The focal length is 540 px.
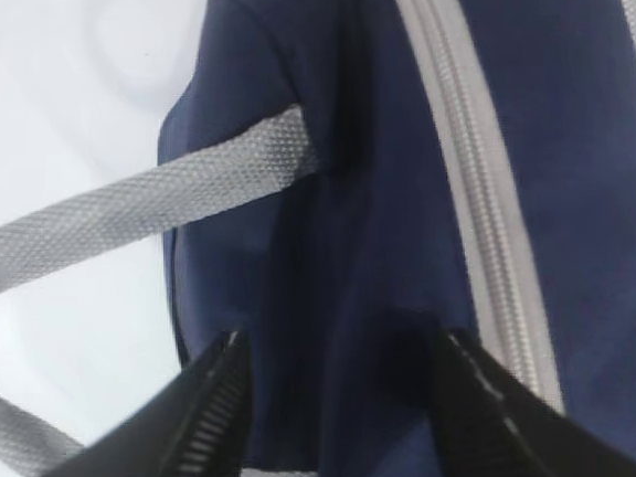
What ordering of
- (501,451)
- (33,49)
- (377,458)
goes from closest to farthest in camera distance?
(501,451), (377,458), (33,49)

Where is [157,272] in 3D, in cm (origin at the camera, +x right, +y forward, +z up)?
(-8.5, 29.0, -1.8)

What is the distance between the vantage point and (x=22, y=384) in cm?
28.0

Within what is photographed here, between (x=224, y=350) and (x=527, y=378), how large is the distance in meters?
0.06

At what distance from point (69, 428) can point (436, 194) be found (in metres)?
0.25

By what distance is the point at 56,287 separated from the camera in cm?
28.5

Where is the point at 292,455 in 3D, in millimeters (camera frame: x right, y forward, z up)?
(-6, 126, -49)

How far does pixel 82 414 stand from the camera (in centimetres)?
28.2

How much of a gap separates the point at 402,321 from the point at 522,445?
0.04 metres

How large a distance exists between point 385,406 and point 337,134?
6.1 centimetres

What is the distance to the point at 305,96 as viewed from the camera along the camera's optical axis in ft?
0.40

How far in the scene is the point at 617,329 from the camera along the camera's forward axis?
0.13 meters

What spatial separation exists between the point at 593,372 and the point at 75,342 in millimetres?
245

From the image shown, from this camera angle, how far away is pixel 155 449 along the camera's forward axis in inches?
2.91

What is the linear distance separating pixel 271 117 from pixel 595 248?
0.278 feet

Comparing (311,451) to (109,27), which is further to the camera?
(109,27)

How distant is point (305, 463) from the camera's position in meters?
0.13

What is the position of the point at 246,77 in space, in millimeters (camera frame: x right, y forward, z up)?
(-16, 124, 37)

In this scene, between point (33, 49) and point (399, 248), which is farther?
point (33, 49)

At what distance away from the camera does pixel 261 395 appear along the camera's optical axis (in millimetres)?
126

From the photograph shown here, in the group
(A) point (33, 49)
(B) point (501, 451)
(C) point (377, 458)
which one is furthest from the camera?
(A) point (33, 49)

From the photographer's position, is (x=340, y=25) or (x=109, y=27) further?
(x=109, y=27)

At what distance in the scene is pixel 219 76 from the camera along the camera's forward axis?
126 millimetres
